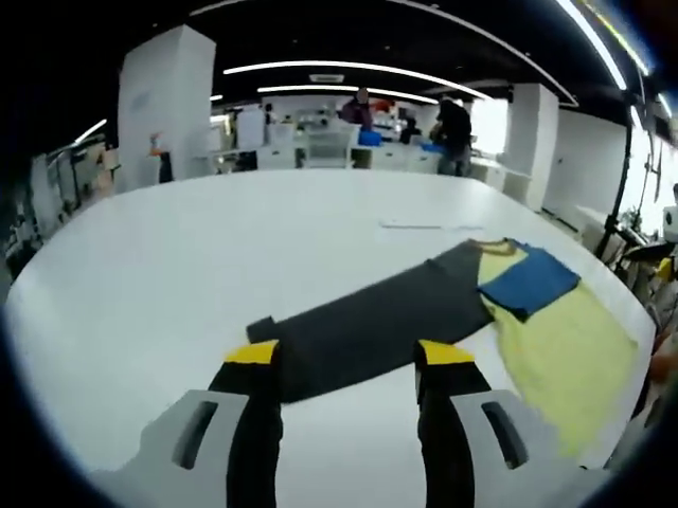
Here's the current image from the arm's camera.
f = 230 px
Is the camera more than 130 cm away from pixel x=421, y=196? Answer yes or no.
no
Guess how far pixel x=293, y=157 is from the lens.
206 cm
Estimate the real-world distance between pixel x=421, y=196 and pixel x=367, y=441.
67 cm
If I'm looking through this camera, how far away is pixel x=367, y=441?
13 cm
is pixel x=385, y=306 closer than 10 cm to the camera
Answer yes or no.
no
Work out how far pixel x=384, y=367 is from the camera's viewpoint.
19 cm
